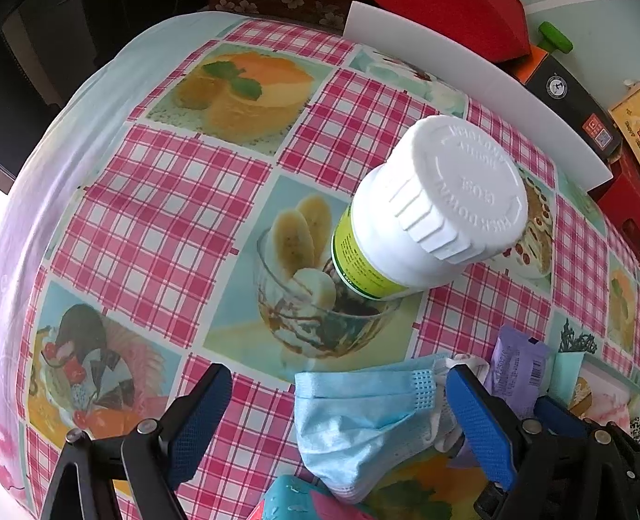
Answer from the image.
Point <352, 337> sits 0.156 metres from the camera.
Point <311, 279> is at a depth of 0.162 metres.
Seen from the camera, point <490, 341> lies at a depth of 0.166 metres.
